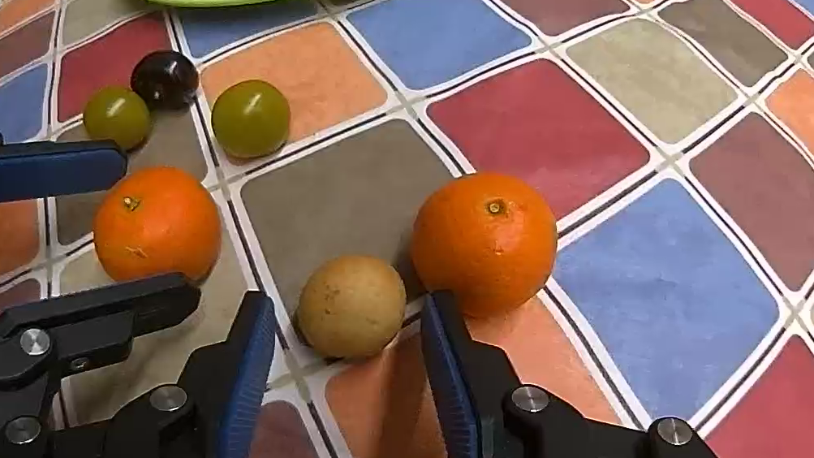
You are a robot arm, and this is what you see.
For the orange at pixel column 482, row 234 to end up at the green fruit at pixel column 251, row 113, does it shift right or left?
A. left
B. right
Answer: A
Is the gripper opening of 1.3cm wide enough to fit around the green fruit at pixel column 251, row 113?
A. Yes
B. No
Answer: B
To reach the orange at pixel column 482, row 234 in this image, which way should the green fruit at pixel column 251, row 113 go vertically?
A. down
B. up
Answer: A
